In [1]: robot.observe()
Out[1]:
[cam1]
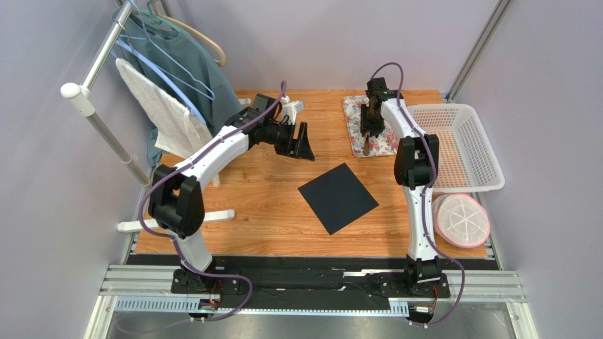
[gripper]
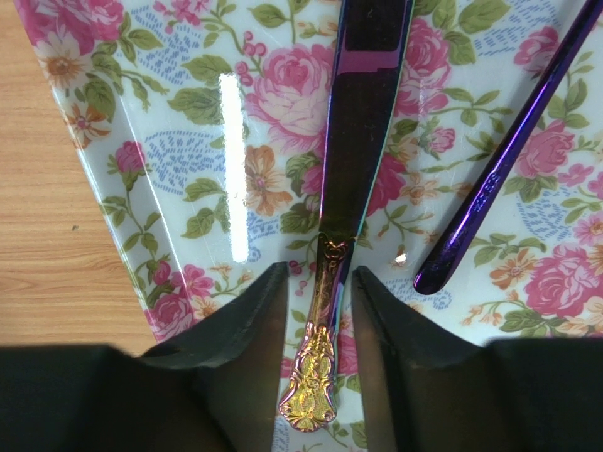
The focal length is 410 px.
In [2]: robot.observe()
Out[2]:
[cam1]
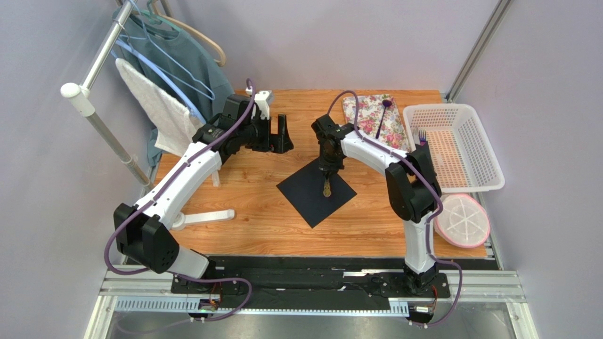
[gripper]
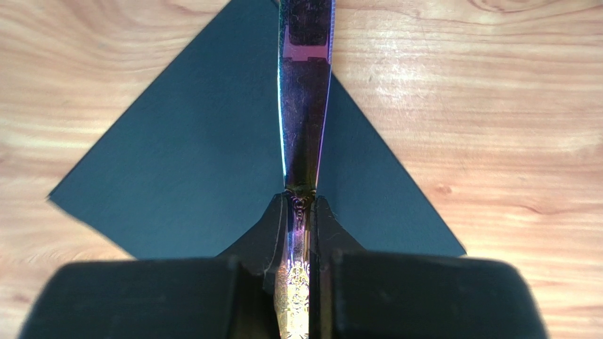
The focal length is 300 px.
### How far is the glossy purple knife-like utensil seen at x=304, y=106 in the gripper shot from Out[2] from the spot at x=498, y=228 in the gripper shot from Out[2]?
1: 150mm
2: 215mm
1: 150mm

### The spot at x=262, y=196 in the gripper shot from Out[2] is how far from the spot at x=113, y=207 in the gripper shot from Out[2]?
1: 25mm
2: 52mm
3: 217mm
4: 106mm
4: 106mm

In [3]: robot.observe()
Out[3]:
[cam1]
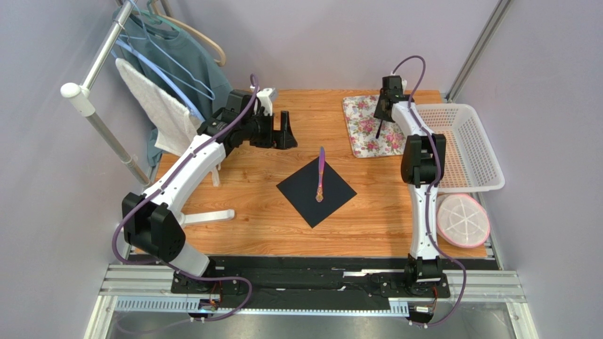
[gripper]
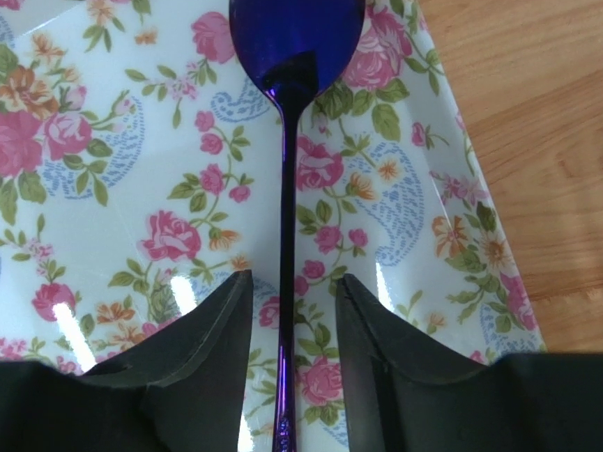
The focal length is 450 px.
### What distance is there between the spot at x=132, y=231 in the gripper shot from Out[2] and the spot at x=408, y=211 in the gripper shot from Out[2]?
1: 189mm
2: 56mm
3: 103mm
1: 189mm

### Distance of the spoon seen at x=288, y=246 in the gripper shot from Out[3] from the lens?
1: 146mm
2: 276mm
1: 146mm

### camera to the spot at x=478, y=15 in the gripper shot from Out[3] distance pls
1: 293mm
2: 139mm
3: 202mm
2: 139mm

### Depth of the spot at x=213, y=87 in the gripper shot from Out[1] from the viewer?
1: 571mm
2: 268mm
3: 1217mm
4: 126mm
4: 126mm

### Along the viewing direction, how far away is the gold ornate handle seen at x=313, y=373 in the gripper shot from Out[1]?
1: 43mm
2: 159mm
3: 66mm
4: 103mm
2: 159mm

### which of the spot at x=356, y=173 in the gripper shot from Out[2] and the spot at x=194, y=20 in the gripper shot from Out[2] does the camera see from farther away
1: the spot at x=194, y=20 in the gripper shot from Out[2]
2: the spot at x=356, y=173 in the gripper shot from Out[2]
2: the spot at x=356, y=173 in the gripper shot from Out[2]

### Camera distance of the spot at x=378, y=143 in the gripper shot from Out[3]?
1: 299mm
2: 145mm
2: 145mm

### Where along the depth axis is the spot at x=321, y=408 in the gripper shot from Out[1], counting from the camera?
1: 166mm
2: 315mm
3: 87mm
1: 166mm

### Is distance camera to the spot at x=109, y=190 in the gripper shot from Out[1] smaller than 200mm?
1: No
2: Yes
2: Yes

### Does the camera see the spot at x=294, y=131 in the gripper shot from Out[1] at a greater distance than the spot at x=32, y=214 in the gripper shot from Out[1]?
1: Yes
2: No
2: No

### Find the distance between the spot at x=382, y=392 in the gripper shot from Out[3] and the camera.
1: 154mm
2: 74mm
2: 74mm

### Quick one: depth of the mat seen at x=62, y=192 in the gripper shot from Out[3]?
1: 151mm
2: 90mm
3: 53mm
1: 151mm

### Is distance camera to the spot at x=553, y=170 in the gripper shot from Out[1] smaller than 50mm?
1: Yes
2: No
2: No

